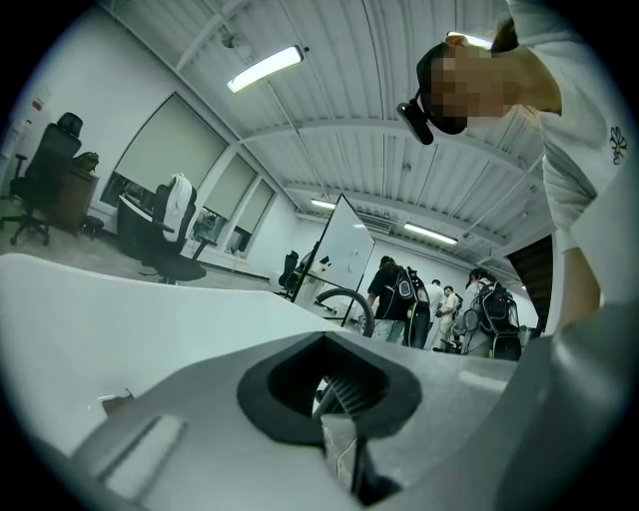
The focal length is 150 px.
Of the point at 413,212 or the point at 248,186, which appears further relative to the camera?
the point at 248,186

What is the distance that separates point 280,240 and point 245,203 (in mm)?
1679

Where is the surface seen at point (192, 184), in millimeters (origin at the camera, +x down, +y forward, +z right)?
(-1324, 2134, -2398)

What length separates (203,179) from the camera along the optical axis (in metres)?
2.288

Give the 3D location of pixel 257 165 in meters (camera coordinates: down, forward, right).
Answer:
(-2.156, 3.124, -1.530)

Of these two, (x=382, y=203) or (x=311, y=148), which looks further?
(x=382, y=203)

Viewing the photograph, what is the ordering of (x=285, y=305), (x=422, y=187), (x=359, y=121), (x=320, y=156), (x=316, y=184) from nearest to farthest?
(x=285, y=305) → (x=359, y=121) → (x=422, y=187) → (x=320, y=156) → (x=316, y=184)

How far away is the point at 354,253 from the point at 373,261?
2350mm

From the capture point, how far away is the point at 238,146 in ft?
8.327

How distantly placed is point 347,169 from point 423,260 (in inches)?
120.08

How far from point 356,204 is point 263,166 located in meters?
2.522

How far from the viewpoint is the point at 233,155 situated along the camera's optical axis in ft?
8.301

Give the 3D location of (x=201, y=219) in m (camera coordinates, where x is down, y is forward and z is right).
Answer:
(-0.736, 2.546, -2.442)

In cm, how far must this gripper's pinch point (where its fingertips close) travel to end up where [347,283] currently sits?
187.2

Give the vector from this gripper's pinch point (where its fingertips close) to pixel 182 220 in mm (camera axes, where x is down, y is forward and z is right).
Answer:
(-396, 1027, -1361)

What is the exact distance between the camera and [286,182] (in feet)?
12.544

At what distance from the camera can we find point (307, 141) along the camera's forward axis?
2228mm

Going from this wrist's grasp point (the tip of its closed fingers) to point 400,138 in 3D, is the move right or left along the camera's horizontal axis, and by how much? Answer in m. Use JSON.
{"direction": "right", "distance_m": 1.031}

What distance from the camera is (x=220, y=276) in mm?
2742

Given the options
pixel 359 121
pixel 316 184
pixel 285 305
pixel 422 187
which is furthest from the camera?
pixel 316 184

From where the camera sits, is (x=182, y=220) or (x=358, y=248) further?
(x=358, y=248)

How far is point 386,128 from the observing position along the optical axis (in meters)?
1.336

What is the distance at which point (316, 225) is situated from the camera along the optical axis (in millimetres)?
4509

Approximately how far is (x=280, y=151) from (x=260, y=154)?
552 mm

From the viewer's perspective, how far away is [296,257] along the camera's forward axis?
3.345 meters

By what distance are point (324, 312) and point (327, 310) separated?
229 millimetres

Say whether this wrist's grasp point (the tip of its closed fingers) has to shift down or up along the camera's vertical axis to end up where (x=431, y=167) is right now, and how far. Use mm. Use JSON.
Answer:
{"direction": "up", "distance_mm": 1320}
